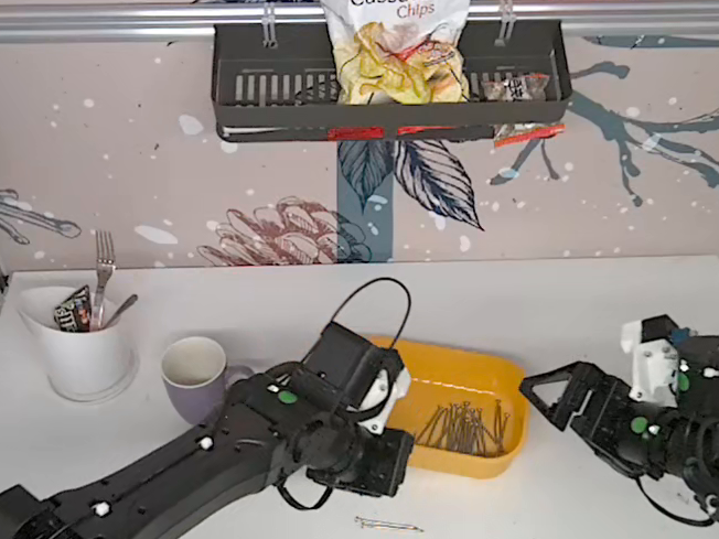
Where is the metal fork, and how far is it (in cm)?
(102, 243), 107.3 cm
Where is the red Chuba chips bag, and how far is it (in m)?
(401, 36), 0.869 m
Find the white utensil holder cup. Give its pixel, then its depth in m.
(83, 362), 1.019 m
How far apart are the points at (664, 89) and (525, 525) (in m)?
0.607
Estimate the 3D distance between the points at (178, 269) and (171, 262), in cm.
1.5
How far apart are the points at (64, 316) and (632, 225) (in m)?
0.855
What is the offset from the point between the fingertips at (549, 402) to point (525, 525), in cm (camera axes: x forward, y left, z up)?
13.3, -0.6, -15.9
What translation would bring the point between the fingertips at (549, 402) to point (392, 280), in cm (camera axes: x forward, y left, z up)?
-9.4, 17.1, 12.1
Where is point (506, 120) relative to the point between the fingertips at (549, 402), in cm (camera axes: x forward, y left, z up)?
7.1, 3.0, 31.4
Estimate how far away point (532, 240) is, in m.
1.243
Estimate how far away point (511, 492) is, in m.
1.000
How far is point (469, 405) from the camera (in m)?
1.075
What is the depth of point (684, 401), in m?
0.666
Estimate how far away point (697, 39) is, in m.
1.018
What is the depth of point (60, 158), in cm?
113.7
